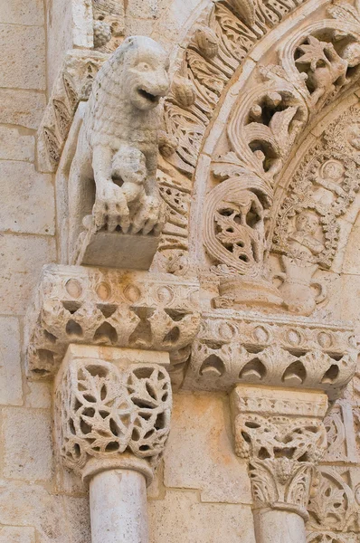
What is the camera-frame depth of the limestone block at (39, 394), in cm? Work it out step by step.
Edge pixels: (37, 381), (37, 408)
Real span parallel to the image plane ≈ 11.0 cm
Apparent span = 408 - 381 = 27 px
Focal length ≈ 2590 px
Distance from the camera = focal length × real span / apparent span = 2590 × 11.0 / 27 = 1055.2 cm
